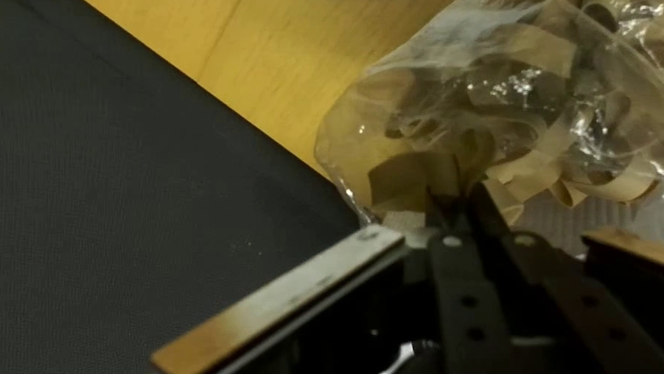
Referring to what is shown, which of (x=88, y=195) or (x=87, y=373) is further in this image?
(x=88, y=195)

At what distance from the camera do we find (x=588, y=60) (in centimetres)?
17.9

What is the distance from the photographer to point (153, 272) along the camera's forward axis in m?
0.478

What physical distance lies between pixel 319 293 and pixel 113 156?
0.446 metres

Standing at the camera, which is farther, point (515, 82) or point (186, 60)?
point (186, 60)

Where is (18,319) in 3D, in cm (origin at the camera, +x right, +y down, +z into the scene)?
(-22.9, 9.7, 41.8)

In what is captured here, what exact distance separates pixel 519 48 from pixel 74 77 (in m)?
0.456

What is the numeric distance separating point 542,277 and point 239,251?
0.440m

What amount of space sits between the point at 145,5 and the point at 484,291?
464 millimetres

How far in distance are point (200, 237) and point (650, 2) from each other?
41.4 cm

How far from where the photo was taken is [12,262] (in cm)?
42.9

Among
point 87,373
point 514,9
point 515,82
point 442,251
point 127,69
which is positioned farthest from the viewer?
point 127,69

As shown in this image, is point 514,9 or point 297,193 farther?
point 297,193

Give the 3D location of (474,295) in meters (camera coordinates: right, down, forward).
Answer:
(0.026, 0.020, 0.097)

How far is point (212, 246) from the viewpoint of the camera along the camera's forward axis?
1.684 feet

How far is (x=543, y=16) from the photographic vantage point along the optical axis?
0.613ft

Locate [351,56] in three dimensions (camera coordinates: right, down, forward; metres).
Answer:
(0.017, -0.107, 0.436)

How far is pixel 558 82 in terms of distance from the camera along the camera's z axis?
0.176m

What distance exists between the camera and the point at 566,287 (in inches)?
3.89

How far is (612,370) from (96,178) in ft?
1.574

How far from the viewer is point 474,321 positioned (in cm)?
8.9

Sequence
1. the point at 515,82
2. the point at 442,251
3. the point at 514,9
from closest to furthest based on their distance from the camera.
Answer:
the point at 442,251
the point at 515,82
the point at 514,9

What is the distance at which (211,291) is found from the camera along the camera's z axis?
496 mm
